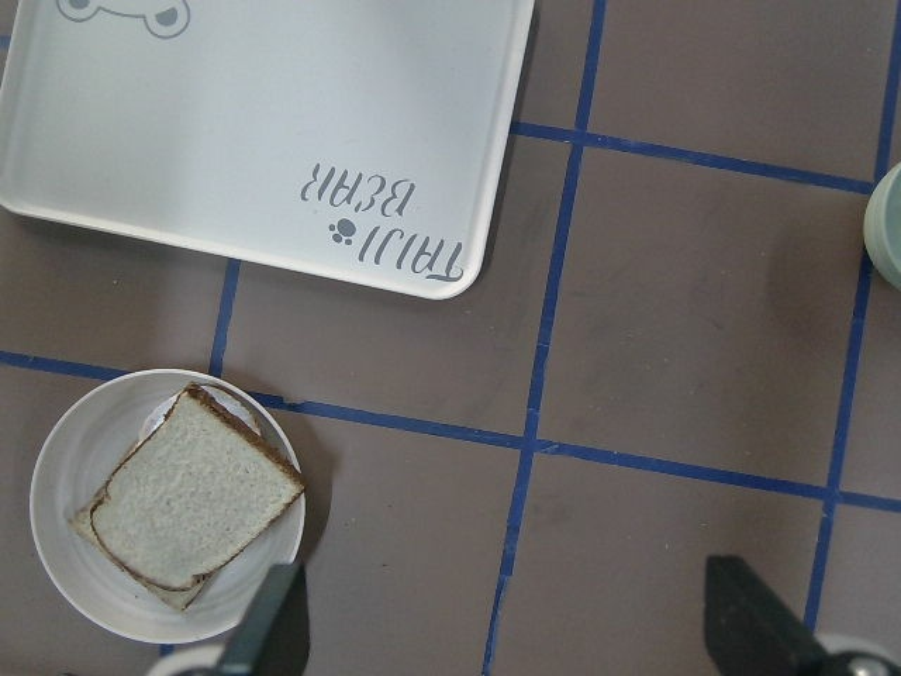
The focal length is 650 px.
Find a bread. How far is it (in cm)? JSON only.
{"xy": [202, 486], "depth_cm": 45.8}
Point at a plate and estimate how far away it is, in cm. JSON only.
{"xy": [95, 433], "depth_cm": 48.9}
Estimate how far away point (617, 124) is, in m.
0.51
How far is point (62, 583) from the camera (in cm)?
47.8
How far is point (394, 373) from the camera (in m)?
0.50
